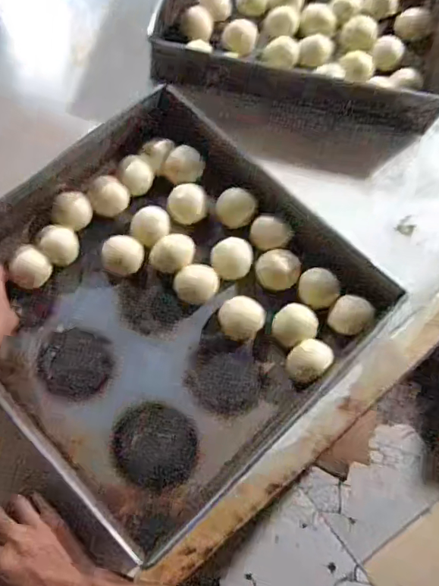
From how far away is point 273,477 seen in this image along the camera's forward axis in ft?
1.681

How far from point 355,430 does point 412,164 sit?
95.0 cm

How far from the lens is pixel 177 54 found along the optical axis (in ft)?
2.174

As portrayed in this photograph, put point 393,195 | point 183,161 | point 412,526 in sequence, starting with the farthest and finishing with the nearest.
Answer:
point 412,526, point 393,195, point 183,161

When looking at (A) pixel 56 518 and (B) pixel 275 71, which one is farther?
(B) pixel 275 71

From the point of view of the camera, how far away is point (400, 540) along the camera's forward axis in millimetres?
1362

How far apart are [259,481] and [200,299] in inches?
8.60

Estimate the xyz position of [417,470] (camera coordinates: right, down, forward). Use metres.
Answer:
(0.565, 0.524, 1.412)

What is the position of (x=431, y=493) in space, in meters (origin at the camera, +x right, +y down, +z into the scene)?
(0.604, 0.591, 1.410)

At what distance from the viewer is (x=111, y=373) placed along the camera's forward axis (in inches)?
20.66

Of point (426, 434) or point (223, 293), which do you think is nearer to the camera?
point (223, 293)

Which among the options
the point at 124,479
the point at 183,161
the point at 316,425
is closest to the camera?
the point at 124,479

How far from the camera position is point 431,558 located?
4.399 ft

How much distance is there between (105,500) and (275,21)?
700 mm

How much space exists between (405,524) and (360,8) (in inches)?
51.16

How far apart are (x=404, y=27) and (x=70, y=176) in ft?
1.855

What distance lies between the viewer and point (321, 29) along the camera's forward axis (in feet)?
2.435

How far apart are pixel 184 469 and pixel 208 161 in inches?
15.26

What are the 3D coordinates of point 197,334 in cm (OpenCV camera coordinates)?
(-3.0, 5.2, 55.3)

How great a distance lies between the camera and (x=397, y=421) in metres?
1.528

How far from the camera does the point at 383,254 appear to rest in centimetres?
64.0

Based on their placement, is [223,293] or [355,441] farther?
[355,441]

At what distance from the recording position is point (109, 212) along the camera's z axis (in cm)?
58.6
